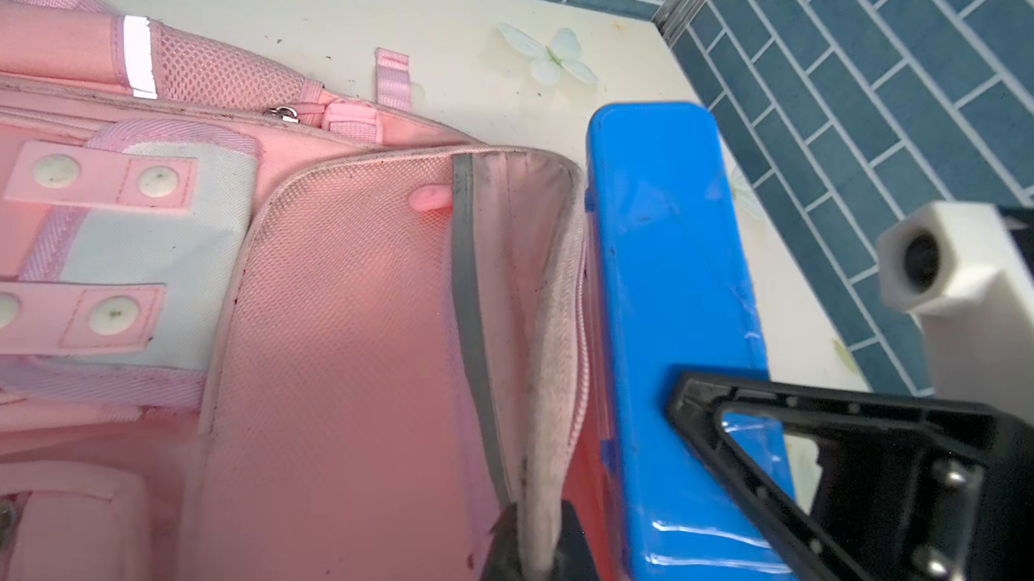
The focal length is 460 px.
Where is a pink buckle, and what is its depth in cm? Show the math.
Pixel: (61, 175)
Endpoints: (97, 206), (103, 150)
Size in the image = √((103 − 97)² + (206 − 150)²) = 56 px
Actual size ≈ 2.6 cm
Distance from the camera = focal length × actual size / size in the image = 460 × 2.6 / 56 = 21.4 cm
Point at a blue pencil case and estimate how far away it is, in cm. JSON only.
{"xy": [704, 565], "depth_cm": 11.7}
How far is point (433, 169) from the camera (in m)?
0.27
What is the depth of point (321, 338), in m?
0.21
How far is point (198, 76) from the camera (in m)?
0.27
